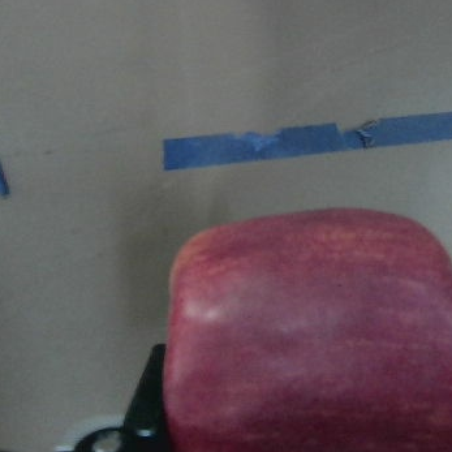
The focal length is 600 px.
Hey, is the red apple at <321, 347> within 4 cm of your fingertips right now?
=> Yes
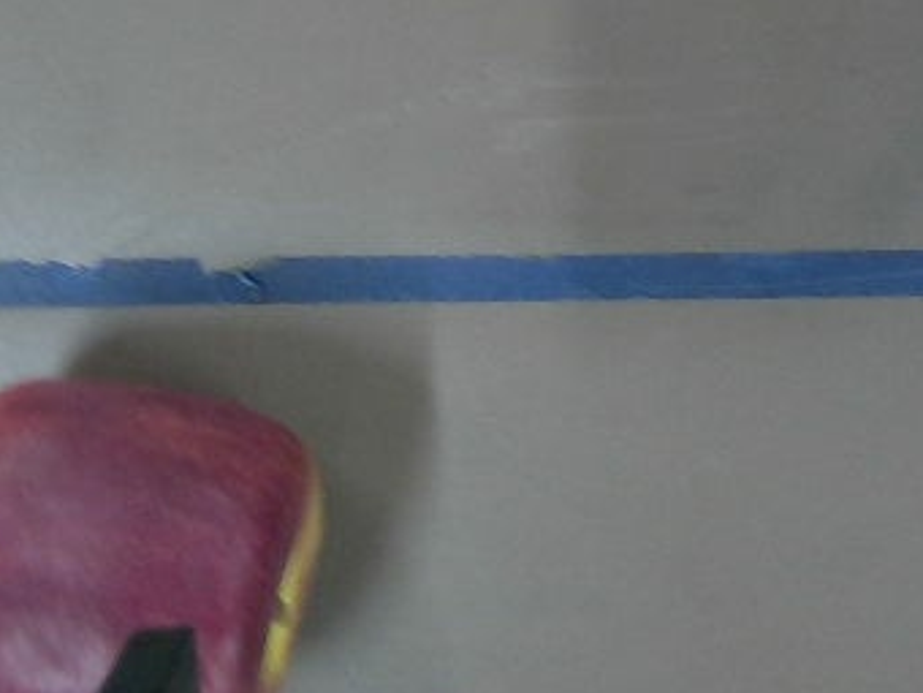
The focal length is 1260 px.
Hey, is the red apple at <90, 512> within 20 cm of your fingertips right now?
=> Yes
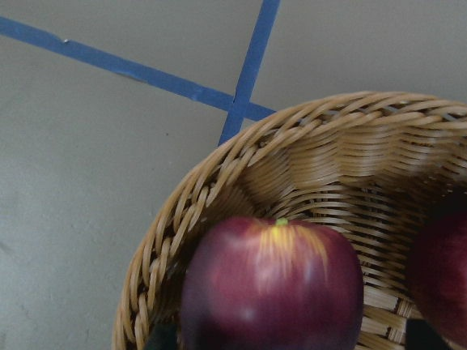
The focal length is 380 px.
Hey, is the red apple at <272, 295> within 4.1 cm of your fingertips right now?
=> Yes
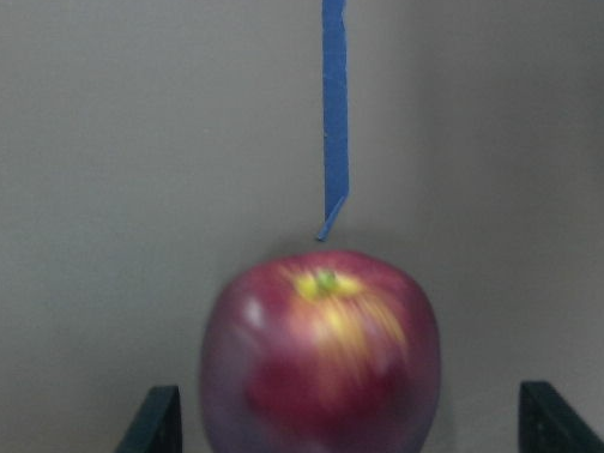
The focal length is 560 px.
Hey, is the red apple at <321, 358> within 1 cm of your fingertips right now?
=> No
